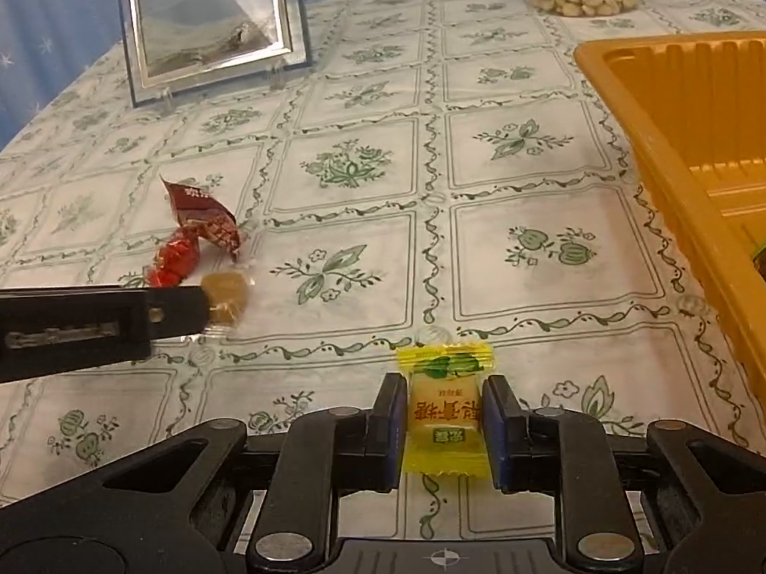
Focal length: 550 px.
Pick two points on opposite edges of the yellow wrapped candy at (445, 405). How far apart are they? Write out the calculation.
Physical size: about 3.5 cm
Opposite edges: (445, 344), (445, 475)
Size in the image = 475 - 344 = 131 px
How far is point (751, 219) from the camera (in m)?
0.223
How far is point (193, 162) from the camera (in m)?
0.337
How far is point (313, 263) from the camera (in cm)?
24.6
